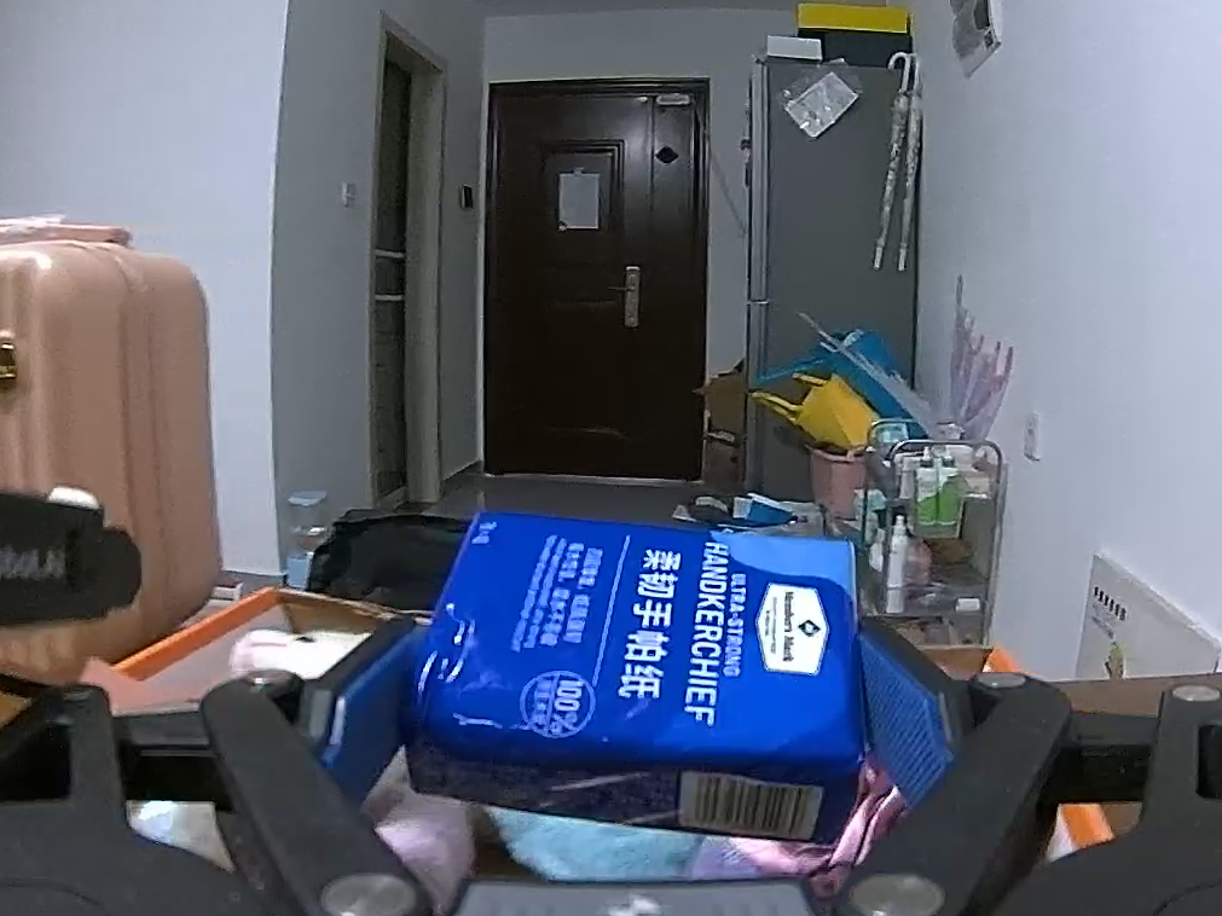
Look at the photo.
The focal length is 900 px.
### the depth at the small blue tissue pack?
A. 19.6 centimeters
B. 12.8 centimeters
B

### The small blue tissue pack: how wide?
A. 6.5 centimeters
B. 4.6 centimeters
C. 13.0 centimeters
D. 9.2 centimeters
A

